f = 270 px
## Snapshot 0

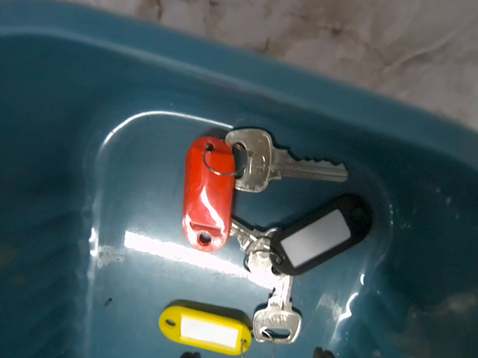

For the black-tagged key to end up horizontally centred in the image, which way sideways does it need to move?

left

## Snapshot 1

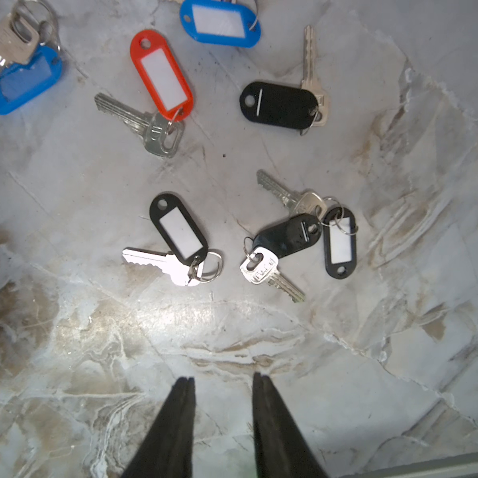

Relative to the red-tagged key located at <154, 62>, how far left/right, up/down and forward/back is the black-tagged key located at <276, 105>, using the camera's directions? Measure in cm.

7.1 to the right / 1.8 down / 1.0 forward

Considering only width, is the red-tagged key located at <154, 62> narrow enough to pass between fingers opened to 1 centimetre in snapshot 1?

No.

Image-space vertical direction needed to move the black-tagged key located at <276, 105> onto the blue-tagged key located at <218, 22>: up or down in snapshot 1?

up

